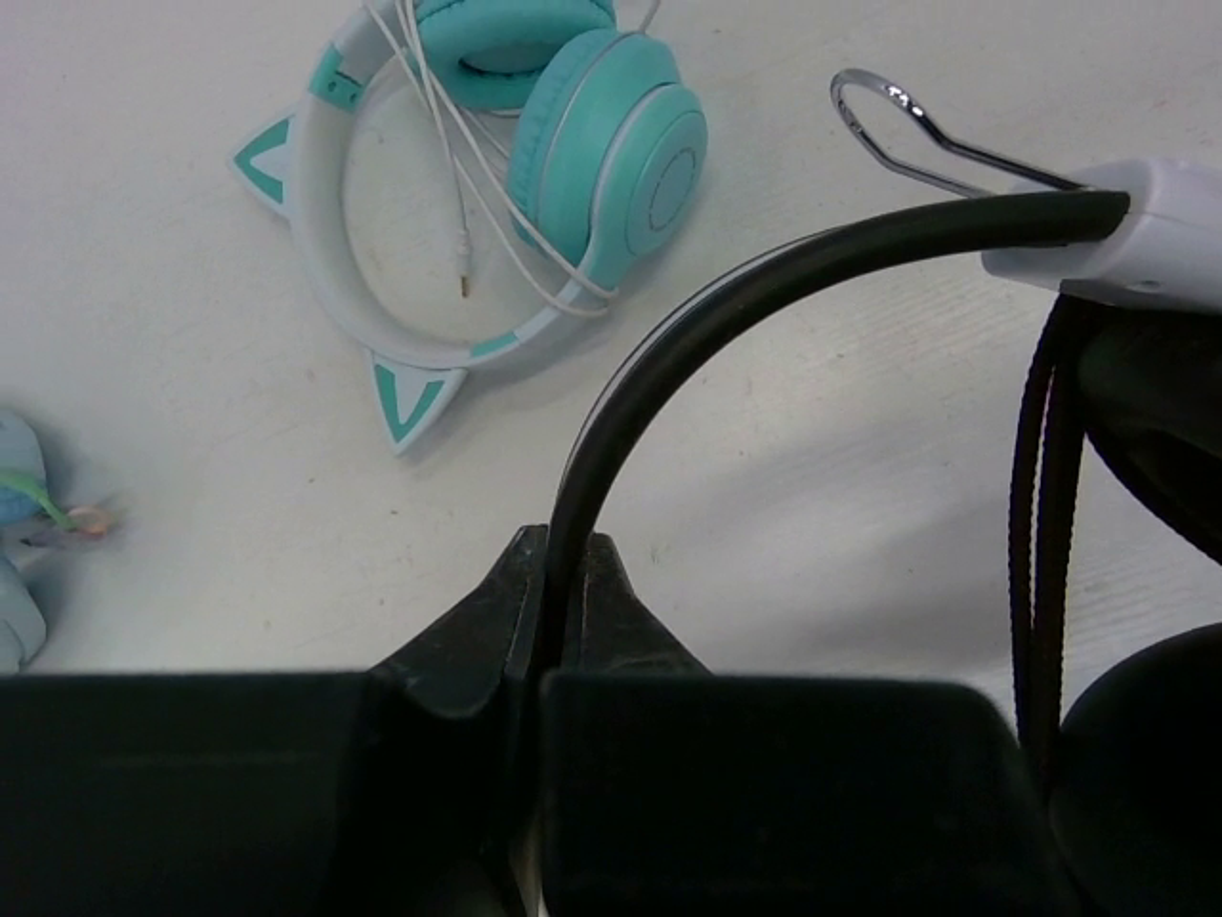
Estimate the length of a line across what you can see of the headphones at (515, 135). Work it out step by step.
Actual span ≈ 18.1 cm
Endpoints: (311, 280), (653, 38)
Apparent span = √((653 − 311)² + (280 − 38)²) = 419 px
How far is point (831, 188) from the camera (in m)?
0.316
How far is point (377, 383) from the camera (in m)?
0.334
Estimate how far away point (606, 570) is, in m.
0.118
